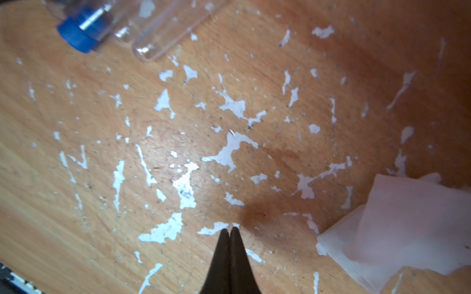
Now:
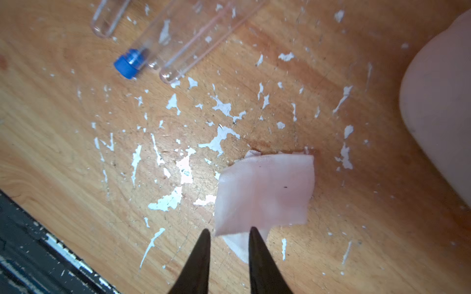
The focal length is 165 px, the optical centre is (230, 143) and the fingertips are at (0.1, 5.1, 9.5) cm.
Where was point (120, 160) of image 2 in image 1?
[97, 180]
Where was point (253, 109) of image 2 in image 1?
[275, 108]
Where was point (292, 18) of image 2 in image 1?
out of view
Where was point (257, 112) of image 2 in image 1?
[282, 111]
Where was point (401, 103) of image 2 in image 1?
out of view
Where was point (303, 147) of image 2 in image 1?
[344, 158]
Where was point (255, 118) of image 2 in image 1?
[279, 120]
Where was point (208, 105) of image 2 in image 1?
[213, 104]
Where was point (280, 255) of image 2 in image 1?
[311, 291]
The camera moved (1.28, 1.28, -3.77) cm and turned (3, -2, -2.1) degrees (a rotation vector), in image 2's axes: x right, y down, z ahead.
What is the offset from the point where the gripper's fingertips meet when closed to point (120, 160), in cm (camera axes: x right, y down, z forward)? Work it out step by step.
Same point in image 1: (97, 180)
Lens distortion: small
With the camera's turn undone = (97, 180) rotated by (-3, 2, 2.1) degrees = (103, 183)
Disparity in y = 183 - 160 = 23 px
Pixels from centre = 183 - 143 = 40 px
Depth = (focal length * move down - pixels from centre * move ahead) / disparity = (165 * 1.28 - 40 * (-3.77)) / 23 = (211.2 - (-150.8)) / 23 = 362 / 23 = 15.7 cm
Right of the camera = (x - centre x) * depth / focal length = (120 - 230) * 15.7 / 165 = -10.5 cm
Down from the camera = (y - centre y) * depth / focal length = (160 - 143) * 15.7 / 165 = 1.6 cm
From the fingertips = (right, down, depth) - fingertips = (-10.5, 1.6, 15.7) - (0.1, 5.1, 9.5) = (-10.6, -3.5, 6.2) cm
Between the fingers? no
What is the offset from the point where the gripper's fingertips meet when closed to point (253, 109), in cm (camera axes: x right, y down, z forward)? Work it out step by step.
Same point in image 1: (275, 108)
Lens distortion: small
With the camera's turn undone = (275, 108) rotated by (-3, 2, 2.1) degrees = (282, 118)
Disparity in x = 282 - 253 = 29 px
Pixels from centre = 282 - 230 = 52 px
Depth = (focal length * move right - pixels from centre * move ahead) / disparity = (165 * 1.28 - 52 * (-3.77)) / 29 = (211.2 - (-196.04)) / 29 = 407.24 / 29 = 14.0 cm
Right of the camera: about 1.9 cm
Down from the camera: about -2.7 cm
From the fingertips = (right, down, depth) - fingertips = (1.9, -2.7, 14.0) - (0.1, 5.1, 9.5) = (1.8, -7.8, 4.5) cm
Between the fingers? no
